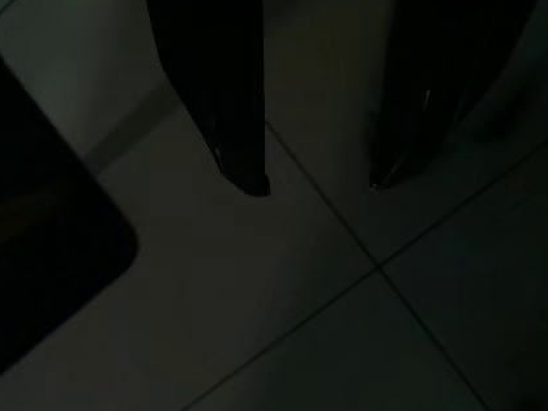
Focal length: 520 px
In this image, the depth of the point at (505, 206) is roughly 0.667m.
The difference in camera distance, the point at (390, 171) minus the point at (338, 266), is -0.618m.
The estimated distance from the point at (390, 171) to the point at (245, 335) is 0.680m.
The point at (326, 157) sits 0.701m from the camera.
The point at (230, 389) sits 0.749m from the camera.
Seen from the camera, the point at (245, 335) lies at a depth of 0.738m.
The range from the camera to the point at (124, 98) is 0.734m.
